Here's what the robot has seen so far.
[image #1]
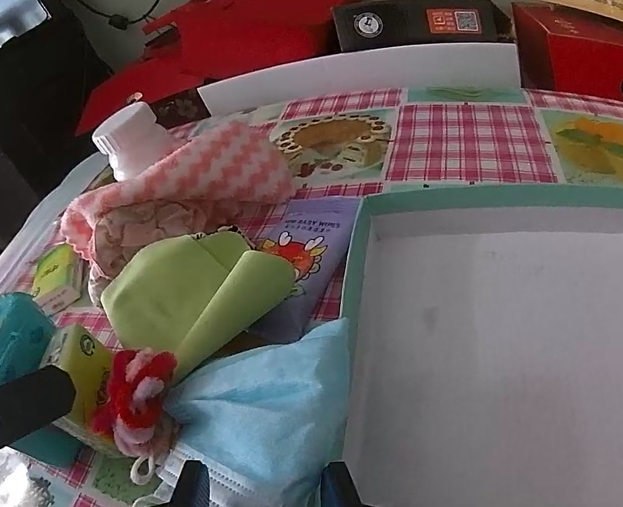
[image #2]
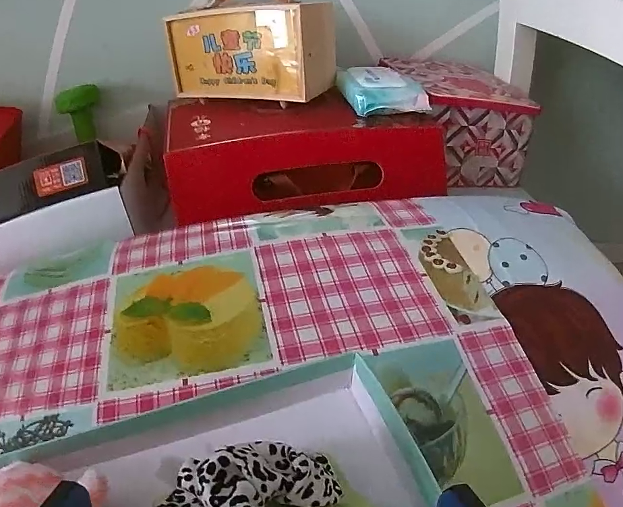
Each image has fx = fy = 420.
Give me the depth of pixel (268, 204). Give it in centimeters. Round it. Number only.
45

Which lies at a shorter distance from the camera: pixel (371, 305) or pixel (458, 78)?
pixel (371, 305)

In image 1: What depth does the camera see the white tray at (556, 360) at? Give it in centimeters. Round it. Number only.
15

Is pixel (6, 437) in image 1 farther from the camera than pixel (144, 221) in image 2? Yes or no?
No.

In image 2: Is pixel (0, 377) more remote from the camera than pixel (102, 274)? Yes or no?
No.

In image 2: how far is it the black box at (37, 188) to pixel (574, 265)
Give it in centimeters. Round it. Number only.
52

